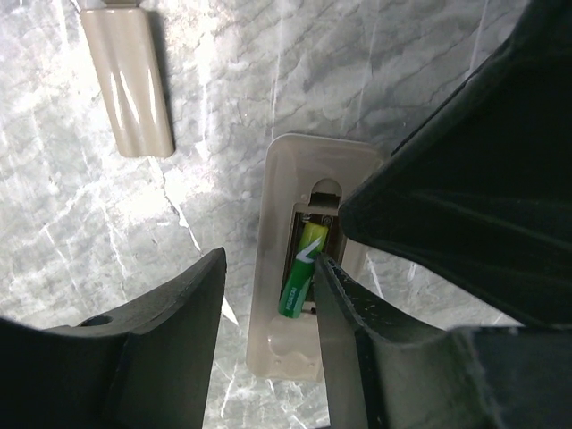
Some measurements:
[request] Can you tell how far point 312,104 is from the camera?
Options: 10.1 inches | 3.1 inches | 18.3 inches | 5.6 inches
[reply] 5.6 inches
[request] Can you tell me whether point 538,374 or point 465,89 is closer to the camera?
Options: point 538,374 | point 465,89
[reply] point 538,374
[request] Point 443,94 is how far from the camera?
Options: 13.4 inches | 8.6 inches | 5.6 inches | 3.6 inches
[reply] 5.6 inches
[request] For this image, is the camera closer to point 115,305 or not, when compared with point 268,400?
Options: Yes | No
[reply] Yes
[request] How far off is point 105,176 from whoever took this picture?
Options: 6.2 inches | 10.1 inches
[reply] 6.2 inches
